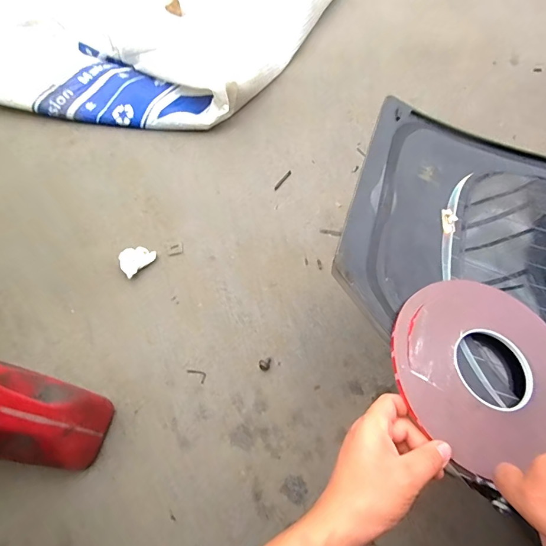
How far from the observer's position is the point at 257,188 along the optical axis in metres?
0.807

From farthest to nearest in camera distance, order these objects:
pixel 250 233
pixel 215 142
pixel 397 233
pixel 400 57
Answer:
pixel 400 57, pixel 215 142, pixel 250 233, pixel 397 233

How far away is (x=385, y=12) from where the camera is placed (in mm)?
1079

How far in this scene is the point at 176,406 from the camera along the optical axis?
59.9 centimetres

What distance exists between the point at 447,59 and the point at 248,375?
3.216 feet

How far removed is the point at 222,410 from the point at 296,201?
446 millimetres

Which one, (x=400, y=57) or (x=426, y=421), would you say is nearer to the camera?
(x=426, y=421)

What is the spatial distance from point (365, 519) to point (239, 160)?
2.414 feet

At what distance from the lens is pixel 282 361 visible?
627 mm

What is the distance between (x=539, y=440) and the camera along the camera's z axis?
0.329m

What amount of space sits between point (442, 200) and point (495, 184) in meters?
0.086

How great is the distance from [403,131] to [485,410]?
1.167 feet

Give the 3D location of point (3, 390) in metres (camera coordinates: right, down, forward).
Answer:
(-0.273, 0.119, 0.371)

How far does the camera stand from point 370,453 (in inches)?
11.55

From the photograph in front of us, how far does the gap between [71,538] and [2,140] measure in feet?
2.900

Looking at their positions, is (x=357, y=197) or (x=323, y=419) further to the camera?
(x=323, y=419)

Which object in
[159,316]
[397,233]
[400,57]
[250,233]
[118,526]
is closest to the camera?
[397,233]

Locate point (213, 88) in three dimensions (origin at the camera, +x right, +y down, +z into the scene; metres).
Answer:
(-0.134, -0.416, 0.824)

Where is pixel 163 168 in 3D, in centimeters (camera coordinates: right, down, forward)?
(-25.0, -23.9, 83.6)

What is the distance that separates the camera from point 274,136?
2.886ft

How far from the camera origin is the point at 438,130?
1.660 ft

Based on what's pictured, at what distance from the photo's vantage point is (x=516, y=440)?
32.8cm

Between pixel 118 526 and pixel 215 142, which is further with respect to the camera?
pixel 215 142
